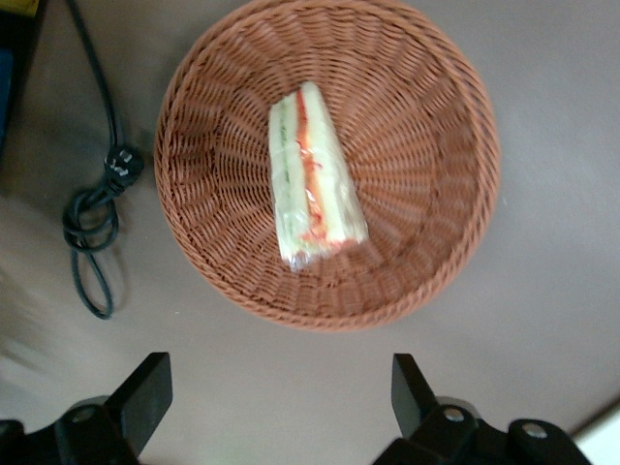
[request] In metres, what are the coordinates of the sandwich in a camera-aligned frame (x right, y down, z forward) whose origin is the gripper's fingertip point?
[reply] (0.012, -0.095, 0.112)
